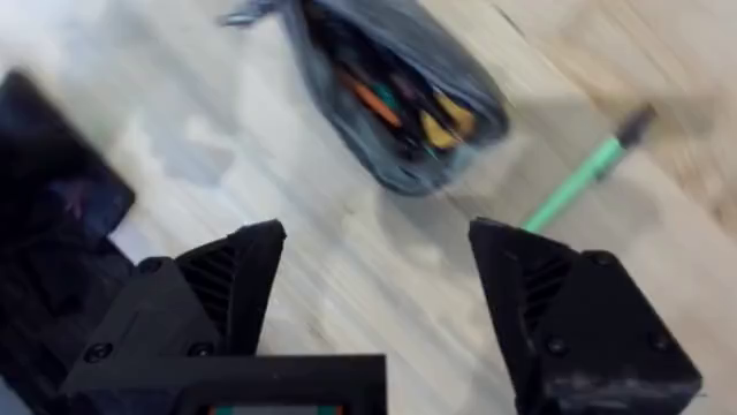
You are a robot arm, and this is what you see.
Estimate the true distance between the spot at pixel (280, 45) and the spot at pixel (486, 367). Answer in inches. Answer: 14.0 inches
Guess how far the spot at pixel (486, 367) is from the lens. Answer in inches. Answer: 15.7 inches
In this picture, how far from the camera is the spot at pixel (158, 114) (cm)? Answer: 43.5 centimetres
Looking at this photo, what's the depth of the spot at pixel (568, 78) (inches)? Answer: 12.9 inches
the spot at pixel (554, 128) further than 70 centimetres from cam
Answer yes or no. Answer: No
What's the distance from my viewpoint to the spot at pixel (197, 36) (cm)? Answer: 40.5 centimetres
